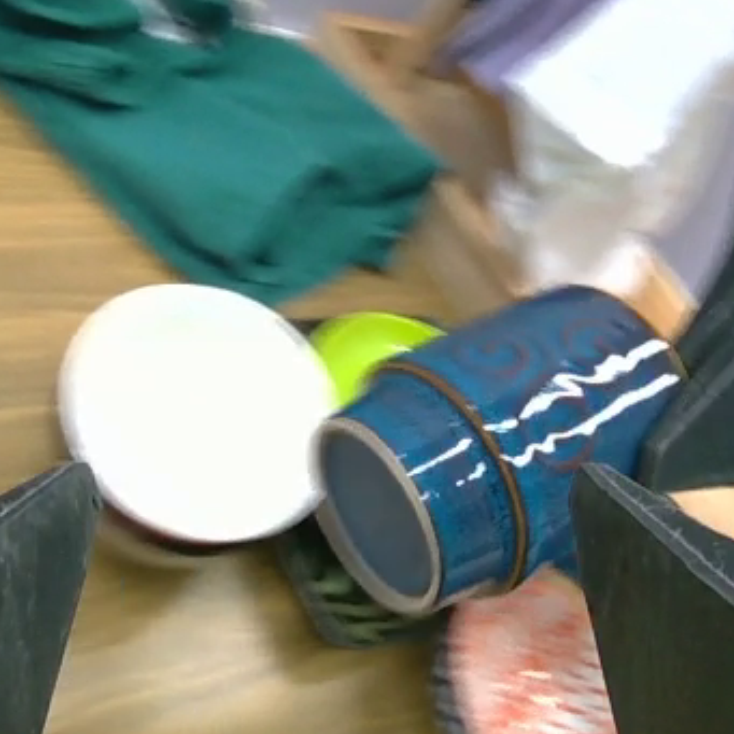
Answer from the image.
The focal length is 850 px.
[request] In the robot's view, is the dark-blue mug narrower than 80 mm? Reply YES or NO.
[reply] YES.
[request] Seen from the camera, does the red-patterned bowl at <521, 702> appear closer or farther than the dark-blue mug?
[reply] farther
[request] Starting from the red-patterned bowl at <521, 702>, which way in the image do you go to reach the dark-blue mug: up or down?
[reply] up
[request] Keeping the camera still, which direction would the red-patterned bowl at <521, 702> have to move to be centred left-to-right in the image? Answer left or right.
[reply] left
